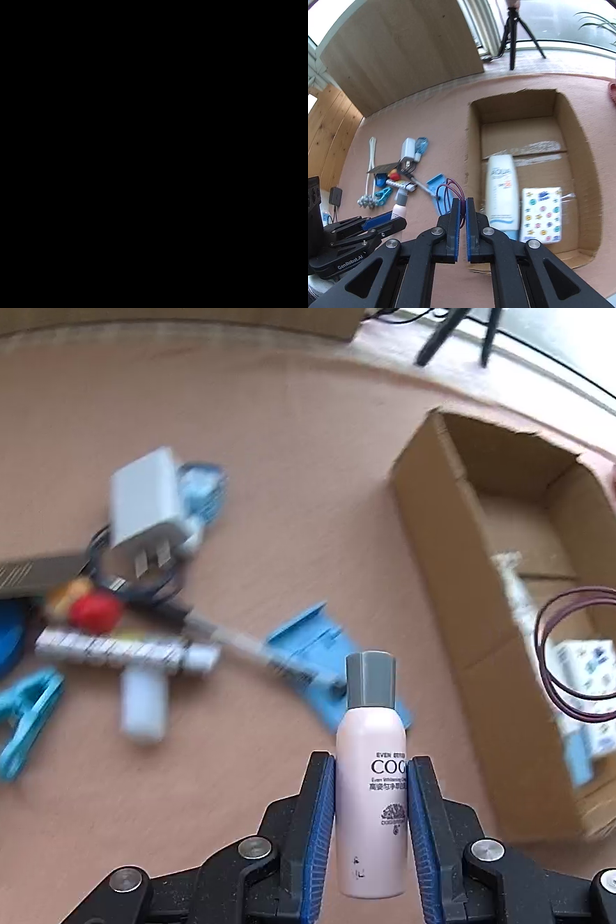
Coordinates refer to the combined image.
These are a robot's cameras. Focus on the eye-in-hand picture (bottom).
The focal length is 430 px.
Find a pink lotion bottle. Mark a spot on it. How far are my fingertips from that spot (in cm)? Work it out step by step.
Where the fingertips would meet: at (369, 763), depth ≈ 13.1 cm
Pink lotion bottle: at (372, 791), depth ≈ 11.3 cm
Forward = object depth - fingertip depth = 11.3 - 13.1 = -1.8 cm
Right of the fingertips ≈ 0.1 cm
Down from the fingertips ≈ 0.4 cm
Total distance = √(forward² + right² + down²) = √((-1.8)² + 0.1² + 0.4²) = 1.8 cm
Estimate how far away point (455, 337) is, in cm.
50.6
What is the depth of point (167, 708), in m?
0.182
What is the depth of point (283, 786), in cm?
19.2
